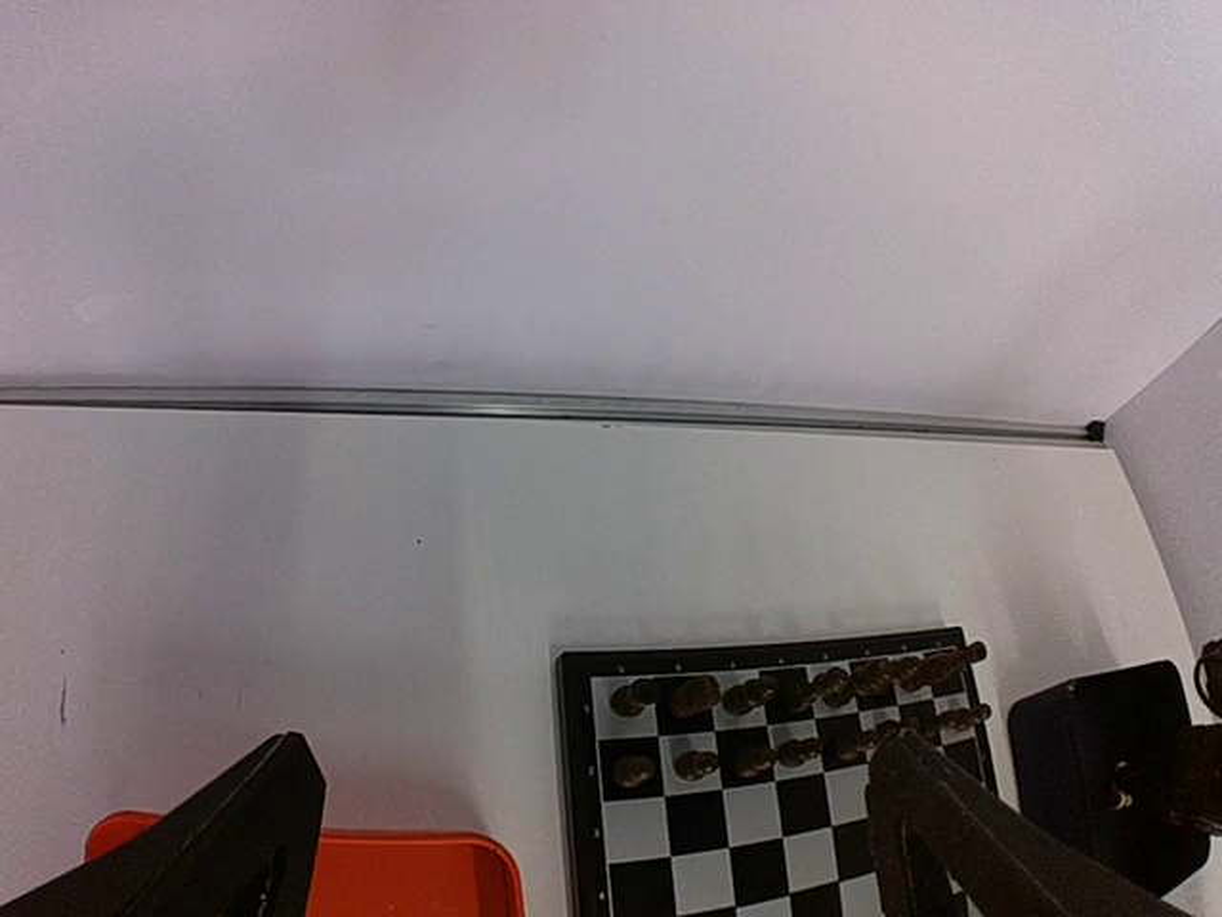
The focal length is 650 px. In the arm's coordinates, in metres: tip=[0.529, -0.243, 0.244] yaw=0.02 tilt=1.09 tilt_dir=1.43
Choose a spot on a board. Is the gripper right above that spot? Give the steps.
Board: pixel (770, 845)
Where the gripper would land: (453, 825)
Error right in the image: about 0.160 m
Error up in the image: about -0.012 m
Image right, in the arm's axes = (cos(yaw), sin(yaw)) = (cos(0.02), sin(0.02)) = (1.000, 0.020)
Image up, in the arm's axes = (-sin(yaw), cos(yaw)) = (-0.020, 1.000)
Move = error right * image right + error up * image up = 0.160 * (1.000, 0.020) + (-0.012) * (-0.020, 1.000) = (0.160, -0.009) m
New position = tip + move = (0.529, -0.243) + (0.160, -0.009) = (0.689, -0.252) m
Length of the move = sqrt(0.160^2 + (-0.009)^2) = 0.160 m
Lined up (within 0.02 m)? 0.160 >= 0.02, so no
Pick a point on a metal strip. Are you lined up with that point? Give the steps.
Metal strip: pixel (405, 402)
Where the gripper would land: (453, 825)
Error right in the image: about -0.054 m
Error up in the image: about 0.251 m
Image right, in the arm's axes = (cos(yaw), sin(yaw)) = (cos(0.02), sin(0.02)) = (1.000, 0.020)
Image up, in the arm's axes = (-sin(yaw), cos(yaw)) = (-0.020, 1.000)
Move = error right * image right + error up * image up = -0.054 * (1.000, 0.020) + 0.251 * (-0.020, 1.000) = (-0.059, 0.250) m
New position = tip + move = (0.529, -0.243) + (-0.059, 0.250) = (0.470, 0.007) m
Length of the move = sqrt((-0.059)^2 + 0.250^2) = 0.257 m
Lined up (within 0.02 m)? 0.257 >= 0.02, so no
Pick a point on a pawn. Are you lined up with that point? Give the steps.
Pawn: pixel (694, 765)
Where the gripper would land: (453, 825)
Error right in the image: about 0.112 m
Error up in the image: about 0.032 m
Image right, in the arm's axes = (cos(yaw), sin(yaw)) = (cos(0.02), sin(0.02)) = (1.000, 0.020)
Image up, in the arm's axes = (-sin(yaw), cos(yaw)) = (-0.020, 1.000)
Move = error right * image right + error up * image up = 0.112 * (1.000, 0.020) + 0.032 * (-0.020, 1.000) = (0.111, 0.034) m
New position = tip + move = (0.529, -0.243) + (0.111, 0.034) = (0.640, -0.209) m
Length of the move = sqrt(0.111^2 + 0.034^2) = 0.116 m
Lined up (within 0.02 m)? 0.116 >= 0.02, so no
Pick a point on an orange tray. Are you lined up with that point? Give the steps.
Orange tray: pixel (371, 874)
Where the gripper would land: (453, 825)
Error right in the image: about -0.038 m
Error up in the image: about -0.028 m
Image right, in the arm's axes = (cos(yaw), sin(yaw)) = (cos(0.02), sin(0.02)) = (1.000, 0.020)
Image up, in the arm's axes = (-sin(yaw), cos(yaw)) = (-0.020, 1.000)
Move = error right * image right + error up * image up = -0.038 * (1.000, 0.020) + (-0.028) * (-0.020, 1.000) = (-0.037, -0.029) m
New position = tip + move = (0.529, -0.243) + (-0.037, -0.029) = (0.492, -0.272) m
Length of the move = sqrt((-0.037)^2 + (-0.029)^2) = 0.047 m
Lined up (within 0.02 m)? 0.047 >= 0.02, so no
